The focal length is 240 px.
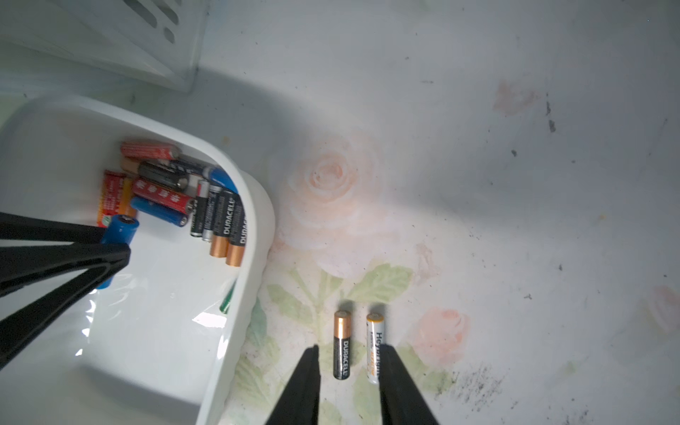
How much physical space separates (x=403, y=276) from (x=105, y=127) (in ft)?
0.77

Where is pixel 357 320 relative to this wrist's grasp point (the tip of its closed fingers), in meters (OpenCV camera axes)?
(0.013, 0.029, 0.103)

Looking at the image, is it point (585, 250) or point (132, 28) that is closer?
point (132, 28)

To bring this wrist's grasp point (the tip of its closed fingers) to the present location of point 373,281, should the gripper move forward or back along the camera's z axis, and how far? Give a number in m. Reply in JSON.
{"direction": "forward", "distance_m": 0.101}

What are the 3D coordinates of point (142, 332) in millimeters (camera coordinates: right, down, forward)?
(-175, 94, 209)

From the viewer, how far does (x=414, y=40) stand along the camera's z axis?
0.18 m

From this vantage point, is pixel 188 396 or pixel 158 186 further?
pixel 188 396

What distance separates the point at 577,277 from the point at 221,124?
1.006ft

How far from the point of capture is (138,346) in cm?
21.0

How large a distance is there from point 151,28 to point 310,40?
0.10m

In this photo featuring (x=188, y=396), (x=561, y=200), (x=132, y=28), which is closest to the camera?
(x=132, y=28)

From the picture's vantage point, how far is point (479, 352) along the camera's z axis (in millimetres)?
195

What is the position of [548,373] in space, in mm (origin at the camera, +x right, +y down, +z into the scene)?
(168, 118, 193)

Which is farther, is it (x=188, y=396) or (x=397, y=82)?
(x=188, y=396)

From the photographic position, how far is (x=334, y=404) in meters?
0.20

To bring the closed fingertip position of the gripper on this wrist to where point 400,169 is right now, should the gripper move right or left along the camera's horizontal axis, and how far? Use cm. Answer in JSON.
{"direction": "right", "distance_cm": 4.7}

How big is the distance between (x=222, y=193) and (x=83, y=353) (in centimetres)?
18.9

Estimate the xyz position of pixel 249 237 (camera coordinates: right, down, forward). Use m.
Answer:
(-0.050, 0.010, 0.131)

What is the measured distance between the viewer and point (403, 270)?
0.19m

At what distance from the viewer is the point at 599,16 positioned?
175 millimetres

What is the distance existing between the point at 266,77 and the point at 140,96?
4.33 inches

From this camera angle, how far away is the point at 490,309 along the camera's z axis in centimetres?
19.2

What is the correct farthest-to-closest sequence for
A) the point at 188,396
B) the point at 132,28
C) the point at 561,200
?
the point at 188,396
the point at 561,200
the point at 132,28

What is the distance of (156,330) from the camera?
0.683 ft

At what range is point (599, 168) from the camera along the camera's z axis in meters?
0.18

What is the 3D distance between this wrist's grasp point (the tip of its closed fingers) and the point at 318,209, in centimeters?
11.7

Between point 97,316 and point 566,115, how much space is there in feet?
1.37
